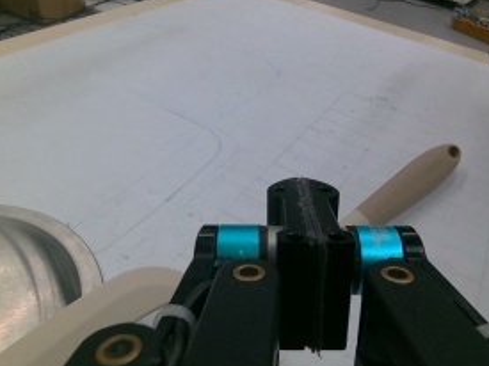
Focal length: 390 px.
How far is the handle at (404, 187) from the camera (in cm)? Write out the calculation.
Real size: about 2.1 cm
Opposite edges: (395, 176), (416, 202)
Size in the image = sqrt((416 - 395)^2 + (202 - 176)^2) = 33 px
Depth = focal length * real size / size in the image = 390 * 2.1 / 33 = 24.8 cm
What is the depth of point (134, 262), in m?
0.19
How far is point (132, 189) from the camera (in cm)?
23.1
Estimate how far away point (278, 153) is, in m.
0.27
